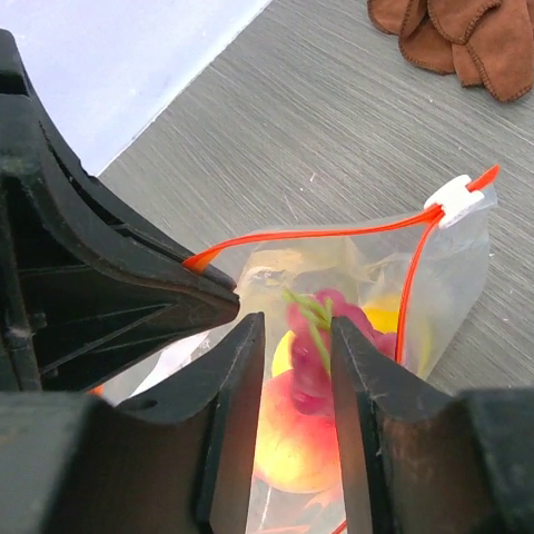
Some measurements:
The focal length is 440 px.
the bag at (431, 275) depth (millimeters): 385
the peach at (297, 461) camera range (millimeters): 262
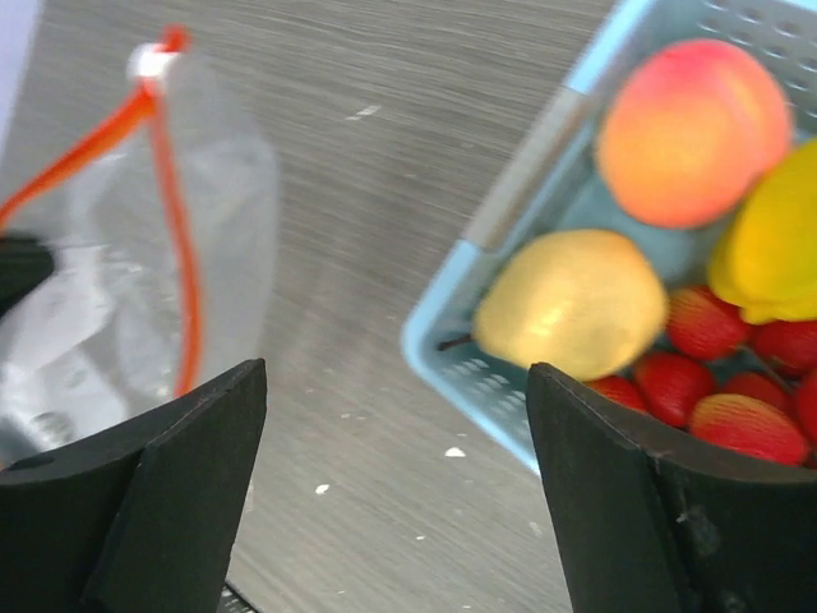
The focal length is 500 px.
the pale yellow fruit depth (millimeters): 219
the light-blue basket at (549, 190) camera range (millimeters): 251
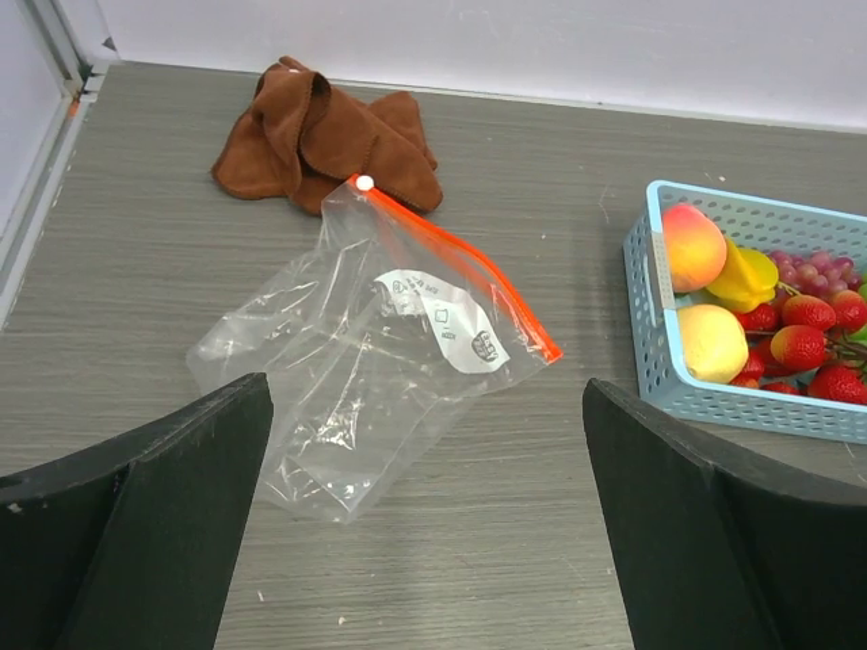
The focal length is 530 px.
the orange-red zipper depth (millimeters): 401
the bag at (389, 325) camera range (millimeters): 458
